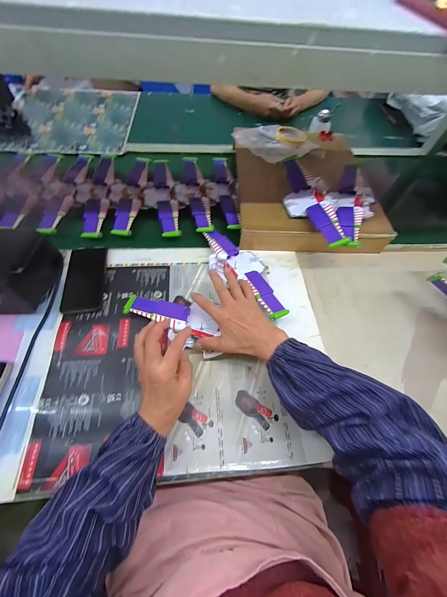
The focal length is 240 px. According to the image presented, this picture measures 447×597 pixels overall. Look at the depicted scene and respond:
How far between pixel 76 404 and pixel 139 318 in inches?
6.57

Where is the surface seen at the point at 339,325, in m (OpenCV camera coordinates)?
(0.234, 0.054, 0.478)

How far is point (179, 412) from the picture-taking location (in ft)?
1.15

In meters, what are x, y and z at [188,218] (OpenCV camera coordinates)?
(-0.089, -0.202, 0.600)

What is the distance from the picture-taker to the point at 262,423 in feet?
1.27

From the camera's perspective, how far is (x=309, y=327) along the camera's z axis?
480 millimetres

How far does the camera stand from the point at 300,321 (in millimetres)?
485

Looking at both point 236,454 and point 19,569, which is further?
point 236,454

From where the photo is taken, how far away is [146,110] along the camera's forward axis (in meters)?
0.87

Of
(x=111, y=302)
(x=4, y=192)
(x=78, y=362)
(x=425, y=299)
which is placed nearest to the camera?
(x=78, y=362)

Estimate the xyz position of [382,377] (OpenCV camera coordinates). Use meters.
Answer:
(0.289, 0.144, 0.433)

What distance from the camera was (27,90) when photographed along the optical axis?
2.951 feet

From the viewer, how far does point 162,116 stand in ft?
2.81

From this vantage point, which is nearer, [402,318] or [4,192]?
[402,318]

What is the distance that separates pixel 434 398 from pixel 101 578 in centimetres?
54.8

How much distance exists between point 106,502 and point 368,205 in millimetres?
699

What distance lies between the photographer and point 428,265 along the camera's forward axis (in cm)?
54.2

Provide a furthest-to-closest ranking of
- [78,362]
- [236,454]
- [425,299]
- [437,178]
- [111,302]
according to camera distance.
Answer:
[437,178]
[425,299]
[111,302]
[78,362]
[236,454]

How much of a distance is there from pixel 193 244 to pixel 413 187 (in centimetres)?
93.3

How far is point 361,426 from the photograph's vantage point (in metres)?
0.28

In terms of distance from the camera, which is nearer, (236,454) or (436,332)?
(236,454)

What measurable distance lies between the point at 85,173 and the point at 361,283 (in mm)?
744

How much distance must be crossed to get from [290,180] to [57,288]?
1.917 feet
